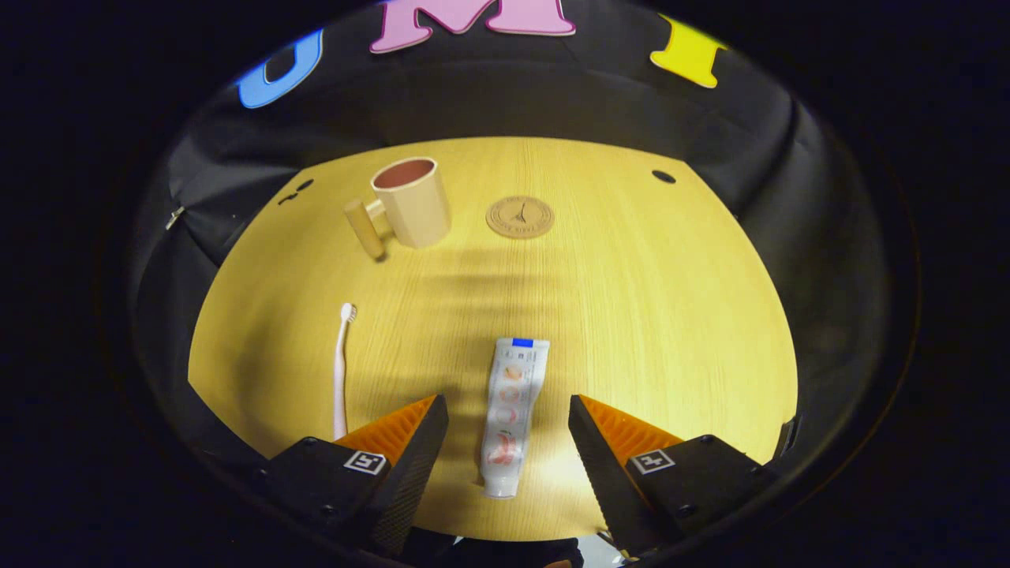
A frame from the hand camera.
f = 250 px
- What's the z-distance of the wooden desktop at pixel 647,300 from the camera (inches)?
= 10.5
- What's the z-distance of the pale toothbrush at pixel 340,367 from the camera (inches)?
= 8.7
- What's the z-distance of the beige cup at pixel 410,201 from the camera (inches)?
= 10.0
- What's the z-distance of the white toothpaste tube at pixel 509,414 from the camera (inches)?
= 7.2
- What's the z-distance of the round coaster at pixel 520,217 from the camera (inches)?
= 13.4
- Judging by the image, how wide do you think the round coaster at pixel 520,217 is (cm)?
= 9.6
